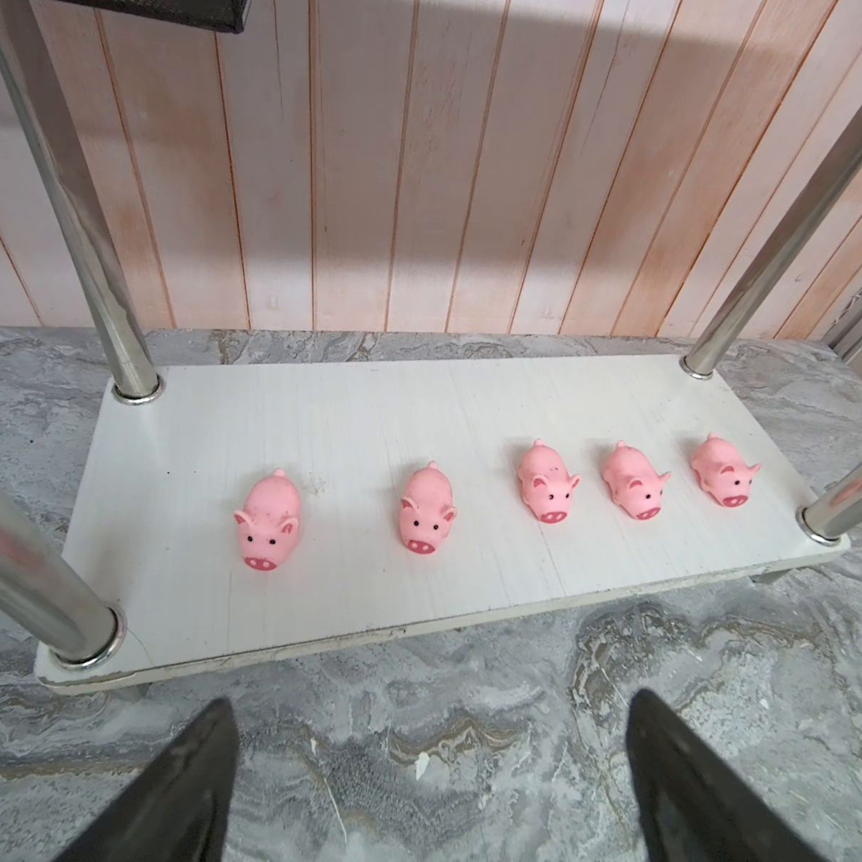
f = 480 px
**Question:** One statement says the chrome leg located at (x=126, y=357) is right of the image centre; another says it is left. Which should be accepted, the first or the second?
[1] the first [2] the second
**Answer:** [2]

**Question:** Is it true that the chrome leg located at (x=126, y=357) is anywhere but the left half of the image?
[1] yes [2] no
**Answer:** [2]

